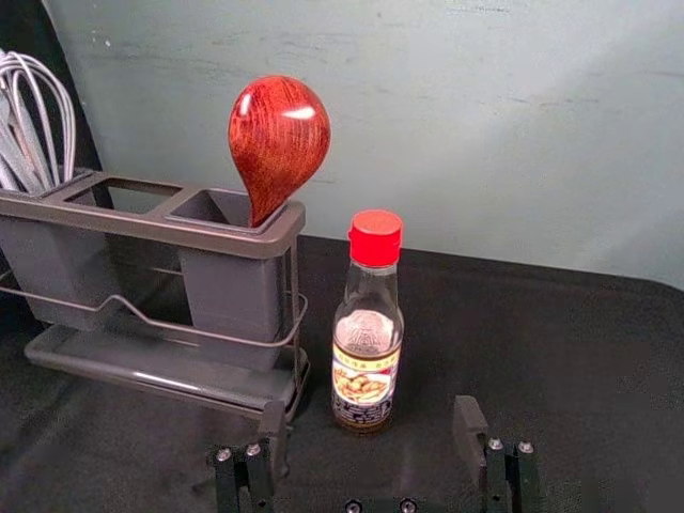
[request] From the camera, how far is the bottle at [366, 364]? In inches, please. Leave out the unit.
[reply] 10.5
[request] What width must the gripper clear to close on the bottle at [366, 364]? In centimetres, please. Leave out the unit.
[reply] 4.3
